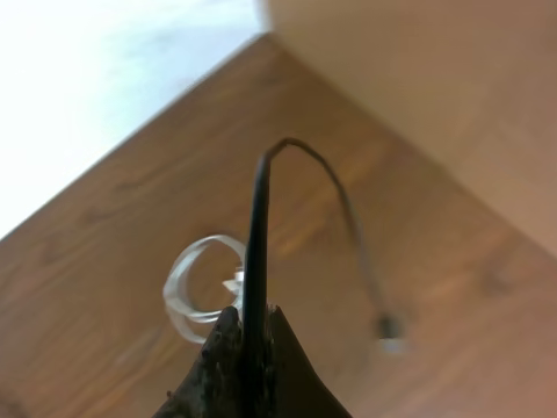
> How far does the surface at (178, 233) lie from the point of view of this shot? Roughly is fine. Answer in a sentence.
Its depth is about 589 mm.
> How far does the surface at (446, 295) lie from the point of view of this shot? Roughly is fine. Answer in a sentence.
Its depth is about 516 mm.
> How far does the surface at (313, 171) lie from the point of view of this shot? Roughly is fine. Answer in a sentence.
Its depth is about 602 mm.
> How far does the surface at (161, 337) lie from the point of view of this shot? Roughly is fine. Answer in a sentence.
Its depth is about 534 mm.
